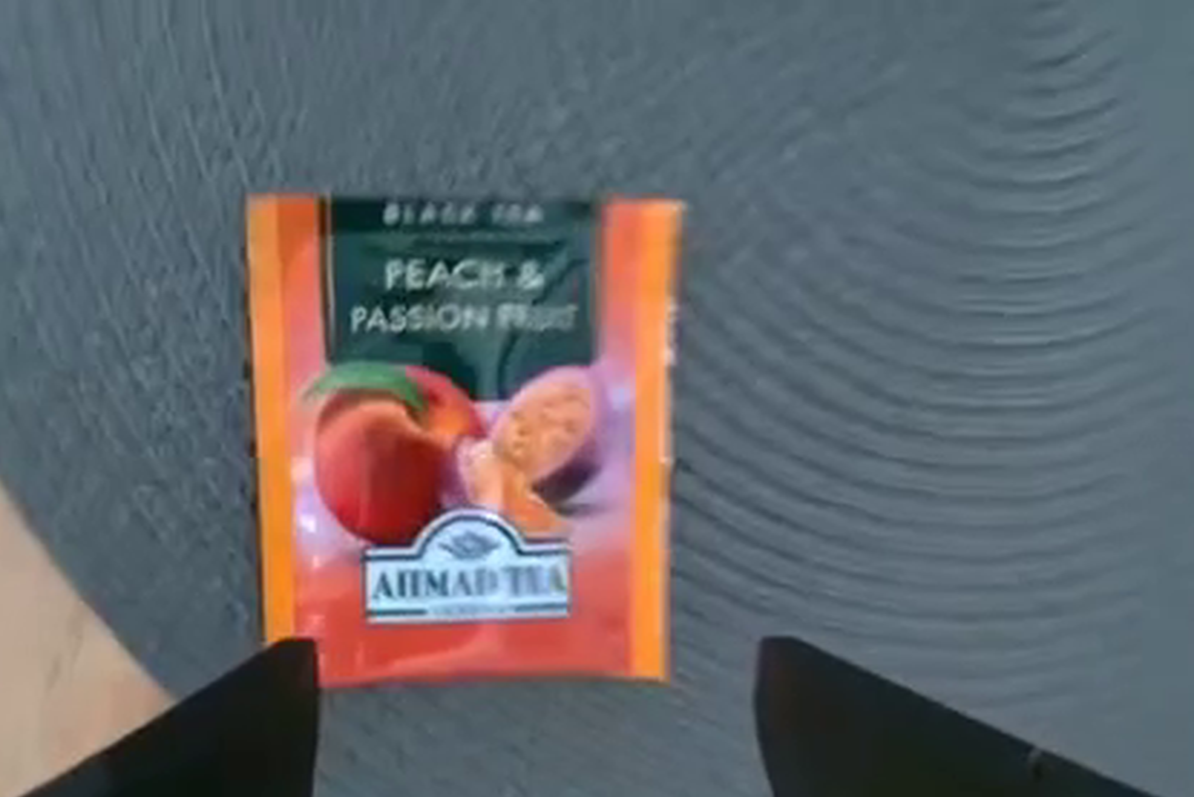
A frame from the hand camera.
1. Before I do anything, I need to know how wide the orange tea sachet at x=461, y=317 is. Answer in cm.
6.5 cm
2. Please report the distance between the lens and the orange tea sachet at x=461, y=317. Answer in cm.
14.6 cm
